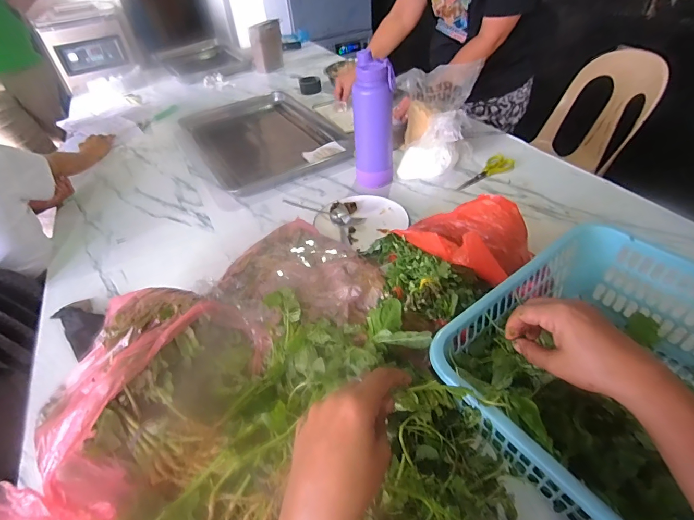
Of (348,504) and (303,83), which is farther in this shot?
(303,83)

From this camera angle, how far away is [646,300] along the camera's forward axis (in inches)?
23.21

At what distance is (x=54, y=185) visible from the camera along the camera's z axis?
38.93 inches

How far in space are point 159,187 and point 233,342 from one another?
2.379ft

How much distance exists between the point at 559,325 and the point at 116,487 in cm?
52.8

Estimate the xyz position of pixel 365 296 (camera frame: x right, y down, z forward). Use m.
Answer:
(0.029, 0.057, 0.607)

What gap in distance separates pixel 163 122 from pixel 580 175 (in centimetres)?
146.1

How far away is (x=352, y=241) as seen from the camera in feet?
2.661

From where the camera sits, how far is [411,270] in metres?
0.593

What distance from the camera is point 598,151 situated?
56.90 inches

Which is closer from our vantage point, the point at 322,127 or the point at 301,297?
the point at 301,297

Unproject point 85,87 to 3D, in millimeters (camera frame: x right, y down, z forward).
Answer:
(-1263, -834, 1824)

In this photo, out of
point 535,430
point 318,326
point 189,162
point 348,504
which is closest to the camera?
point 348,504

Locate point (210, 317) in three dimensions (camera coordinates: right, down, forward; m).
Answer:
(-0.195, 0.082, 0.542)

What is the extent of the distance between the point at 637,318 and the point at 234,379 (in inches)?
24.13

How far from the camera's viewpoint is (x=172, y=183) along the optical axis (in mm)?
1105

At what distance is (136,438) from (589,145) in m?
1.672

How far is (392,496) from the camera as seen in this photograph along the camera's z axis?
1.309 feet

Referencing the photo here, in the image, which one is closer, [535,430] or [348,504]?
[348,504]

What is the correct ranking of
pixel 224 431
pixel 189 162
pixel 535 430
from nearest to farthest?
pixel 535 430 → pixel 224 431 → pixel 189 162

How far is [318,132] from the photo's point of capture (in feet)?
4.164

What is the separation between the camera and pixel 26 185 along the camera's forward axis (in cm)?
85.8

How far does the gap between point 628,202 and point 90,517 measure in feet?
3.618
